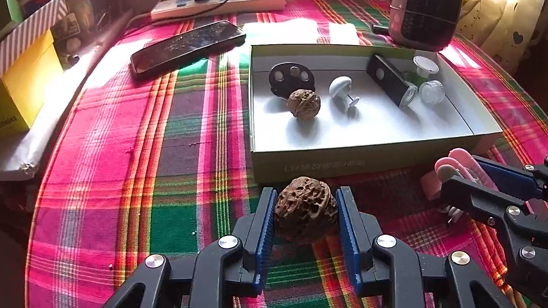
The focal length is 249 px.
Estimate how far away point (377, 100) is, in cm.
25.6
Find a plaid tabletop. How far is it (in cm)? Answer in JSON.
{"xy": [144, 171], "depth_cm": 17.1}
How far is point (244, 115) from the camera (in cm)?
22.4
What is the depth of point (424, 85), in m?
0.254
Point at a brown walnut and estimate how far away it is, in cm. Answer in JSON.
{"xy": [305, 209], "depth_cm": 10.1}
